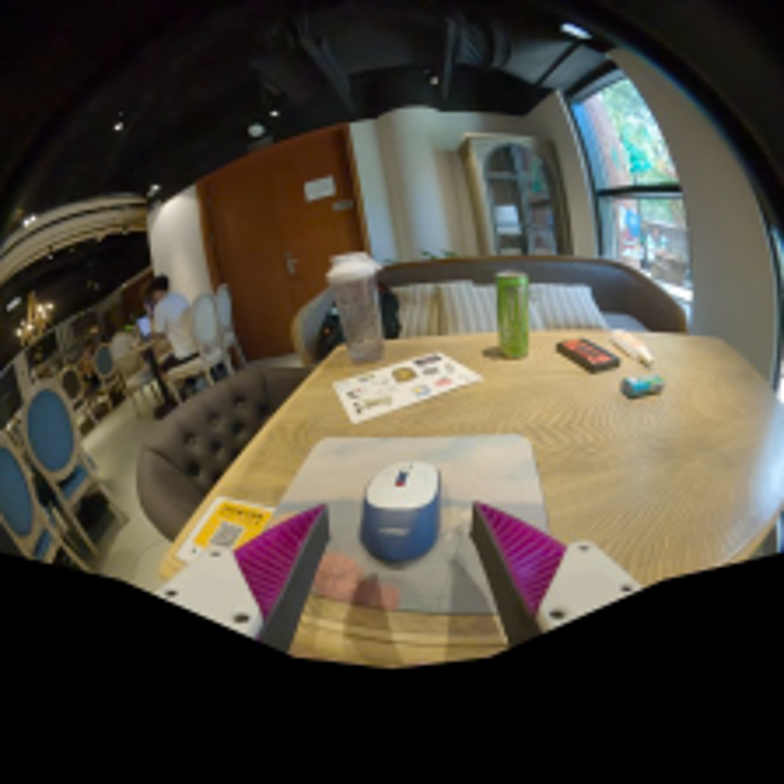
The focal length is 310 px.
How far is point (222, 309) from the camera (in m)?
2.631
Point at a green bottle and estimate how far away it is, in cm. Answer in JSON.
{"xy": [512, 313], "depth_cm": 49.3}
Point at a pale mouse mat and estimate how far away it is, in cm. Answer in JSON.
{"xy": [449, 460], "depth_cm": 32.1}
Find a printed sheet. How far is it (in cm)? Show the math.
Position in the image: (404, 386)
Edge pixels: (340, 405), (463, 364)
Apparent span = √((463 - 340)² + (405 - 364)²) = 130 px
Physical span ≈ 22.4 cm
Distance from the camera = focal length × physical span / apparent span = 310 × 22.4 / 130 = 53.4 cm
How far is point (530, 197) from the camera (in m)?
2.184
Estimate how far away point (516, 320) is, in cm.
49.7
